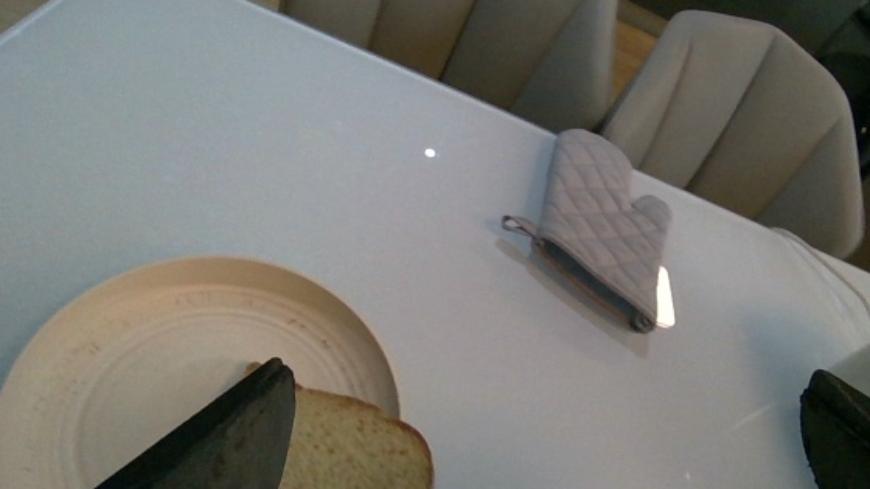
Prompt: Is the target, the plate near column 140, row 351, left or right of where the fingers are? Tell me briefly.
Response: From the hand's current position, the plate near column 140, row 351 is to the left.

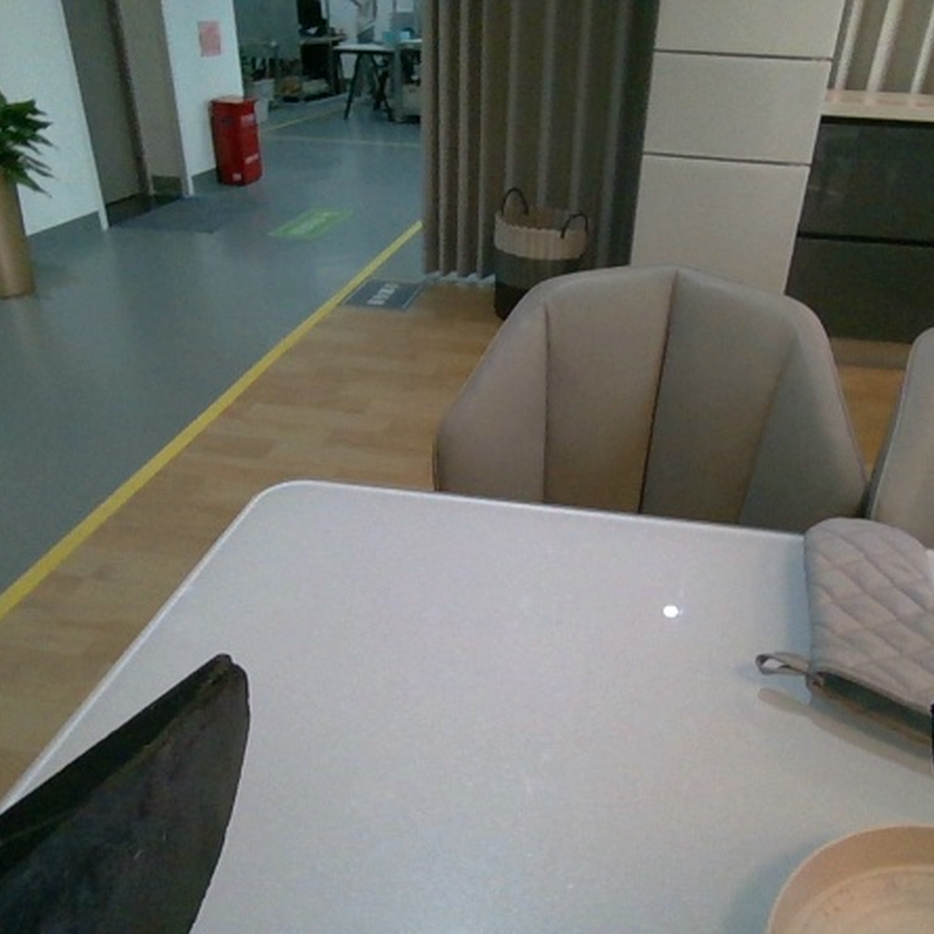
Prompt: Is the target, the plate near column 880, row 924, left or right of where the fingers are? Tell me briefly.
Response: From the hand's current position, the plate near column 880, row 924 is to the right.

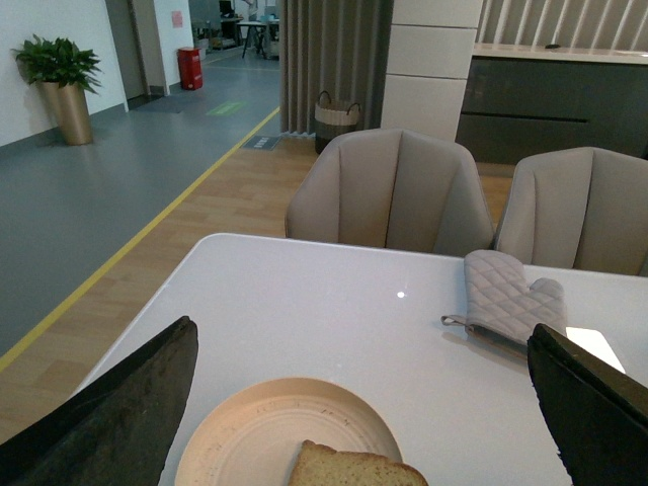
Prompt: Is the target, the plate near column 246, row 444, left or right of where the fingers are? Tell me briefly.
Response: From the hand's current position, the plate near column 246, row 444 is to the left.

